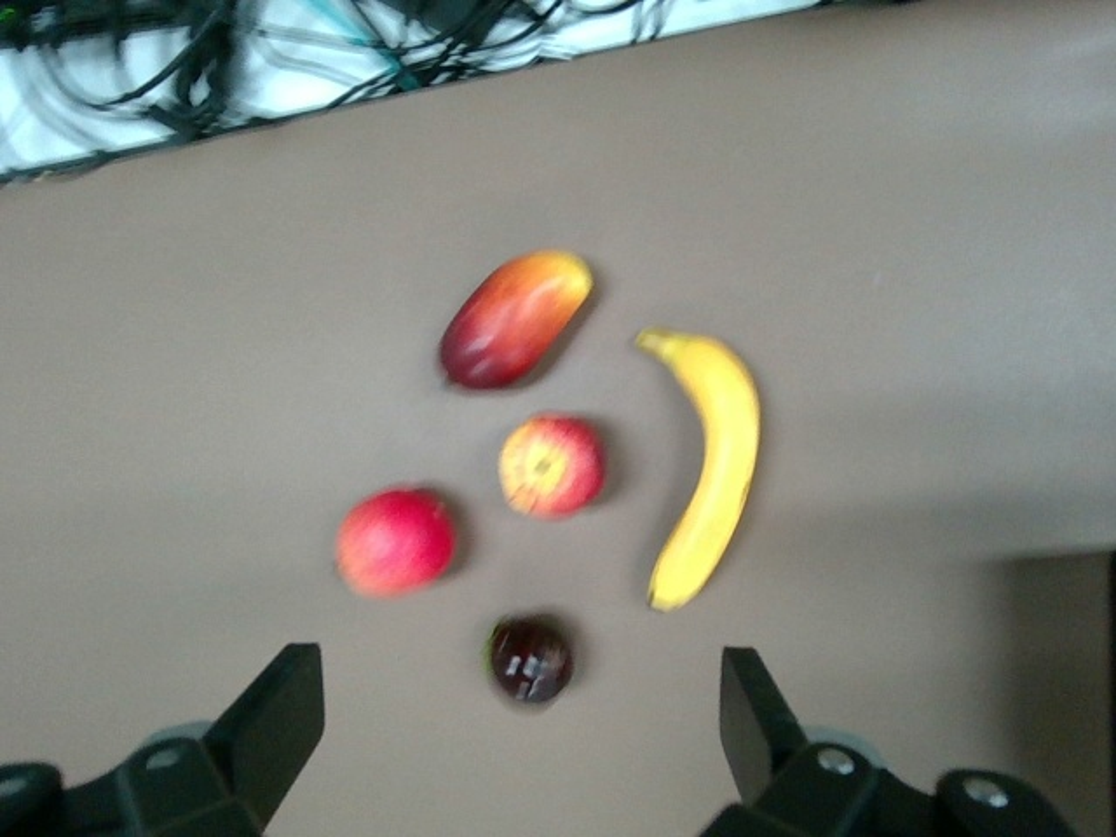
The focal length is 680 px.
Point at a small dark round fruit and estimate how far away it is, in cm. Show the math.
Pixel: (529, 660)
Opposite edges: (489, 661), (572, 661)
Apparent size = 572 - 489 = 83 px
Physical size ≈ 5.7 cm
Distance from the camera = focal length · physical size / apparent size = 680 · 5.7 / 83 = 46.7 cm
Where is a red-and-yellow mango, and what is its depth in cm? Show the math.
Pixel: (511, 314)
Opposite edges: (460, 385), (565, 253)
Apparent size = √((565 - 460)² + (385 - 253)²) = 169 px
Physical size ≈ 11.5 cm
Distance from the camera = focal length · physical size / apparent size = 680 · 11.5 / 169 = 46.3 cm
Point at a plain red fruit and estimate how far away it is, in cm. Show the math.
Pixel: (396, 539)
Opposite edges: (337, 558), (454, 525)
Apparent size = √((454 - 337)² + (558 - 525)²) = 122 px
Physical size ≈ 8.2 cm
Distance from the camera = focal length · physical size / apparent size = 680 · 8.2 / 122 = 45.7 cm
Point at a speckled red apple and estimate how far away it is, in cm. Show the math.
Pixel: (550, 466)
Opposite edges: (499, 467), (602, 467)
Apparent size = 602 - 499 = 103 px
Physical size ≈ 6.6 cm
Distance from the camera = focal length · physical size / apparent size = 680 · 6.6 / 103 = 43.6 cm
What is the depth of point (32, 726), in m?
0.588
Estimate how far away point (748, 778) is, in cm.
12.4
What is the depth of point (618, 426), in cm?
48.7
